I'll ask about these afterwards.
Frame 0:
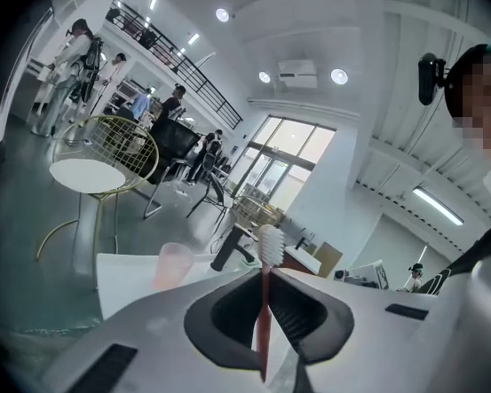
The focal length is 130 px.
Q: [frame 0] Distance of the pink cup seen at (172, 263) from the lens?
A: About 0.24 meters
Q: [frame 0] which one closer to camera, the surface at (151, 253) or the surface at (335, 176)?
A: The surface at (151, 253)
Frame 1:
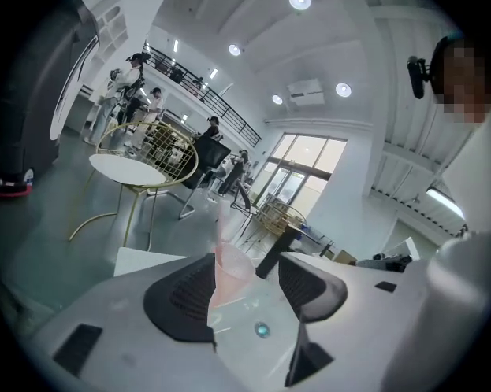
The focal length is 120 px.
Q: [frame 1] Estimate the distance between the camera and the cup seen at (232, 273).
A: About 0.15 meters
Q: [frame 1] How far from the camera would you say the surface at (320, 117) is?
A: About 3.80 meters
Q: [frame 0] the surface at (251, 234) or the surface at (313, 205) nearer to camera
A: The surface at (251, 234)
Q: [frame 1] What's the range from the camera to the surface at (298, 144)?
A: About 4.90 meters
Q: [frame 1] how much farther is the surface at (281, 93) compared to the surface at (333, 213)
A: About 1.21 meters
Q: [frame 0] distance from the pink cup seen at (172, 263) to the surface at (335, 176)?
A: About 4.14 meters
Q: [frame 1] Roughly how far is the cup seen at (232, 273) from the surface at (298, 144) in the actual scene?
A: About 5.89 meters
